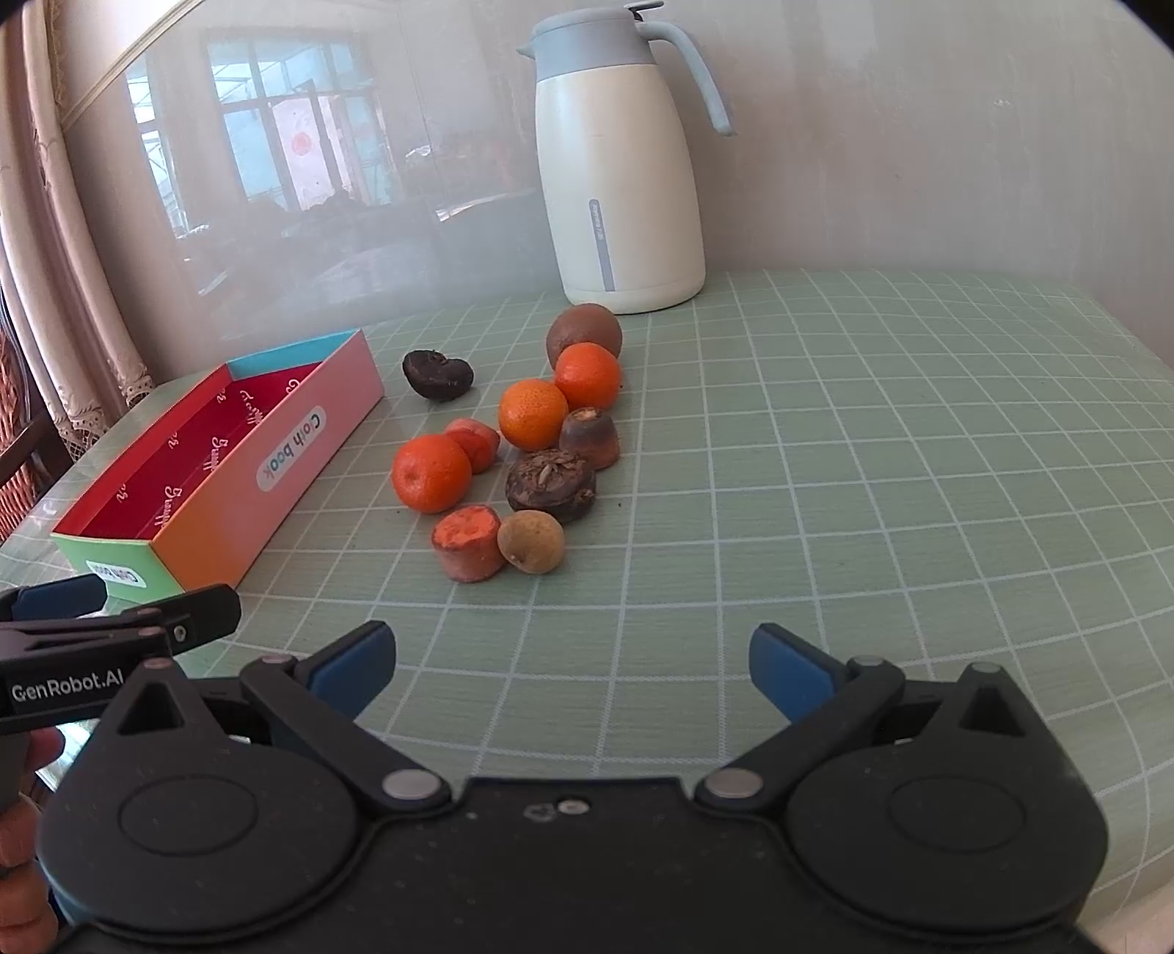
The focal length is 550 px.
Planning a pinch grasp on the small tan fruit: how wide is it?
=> 2.6 centimeters
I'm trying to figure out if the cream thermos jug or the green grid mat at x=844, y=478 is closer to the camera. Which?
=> the green grid mat
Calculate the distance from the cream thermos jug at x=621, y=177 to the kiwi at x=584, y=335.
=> 15.0 centimeters
